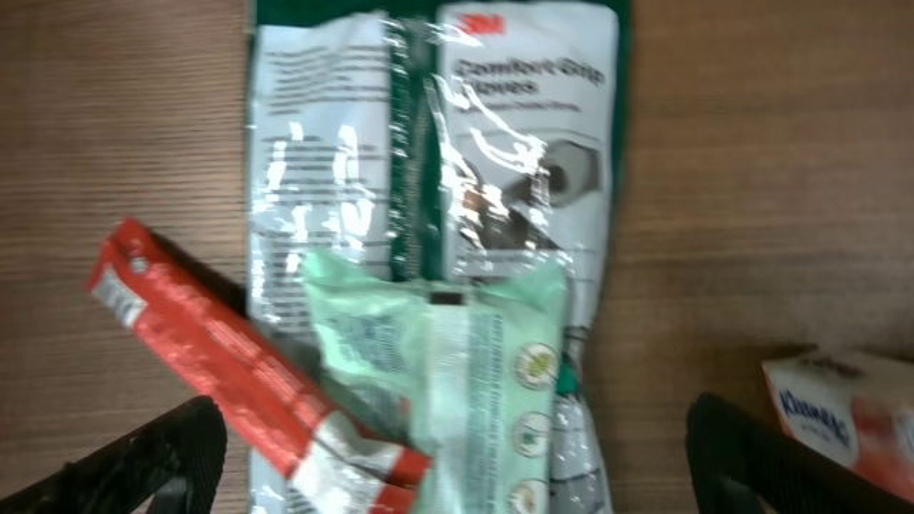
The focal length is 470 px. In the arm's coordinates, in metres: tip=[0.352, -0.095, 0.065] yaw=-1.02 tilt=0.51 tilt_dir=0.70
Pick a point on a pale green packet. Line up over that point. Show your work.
Pale green packet: pixel (449, 344)
Where the gripper would land: (464, 386)
Gap right in the image ≈ -0.004 m
Gap up in the image ≈ 0.011 m
Image right, in the arm's axes = (cos(yaw), sin(yaw)) = (cos(-1.02), sin(-1.02)) = (0.523, -0.852)
Image up, in the arm's axes = (-sin(yaw), cos(yaw)) = (0.852, 0.523)
Move = gap right × image right + gap up × image up = -0.004 × (0.523, -0.852) + 0.011 × (0.852, 0.523) = (0.007, 0.009) m
New position = tip + move = (0.352, -0.095) + (0.007, 0.009) = (0.359, -0.086) m
Length of the move = √(0.007² + 0.009²) = 0.011 m
Lined up before moving (within 0.02 m)? 0.011 < 0.02, so yes
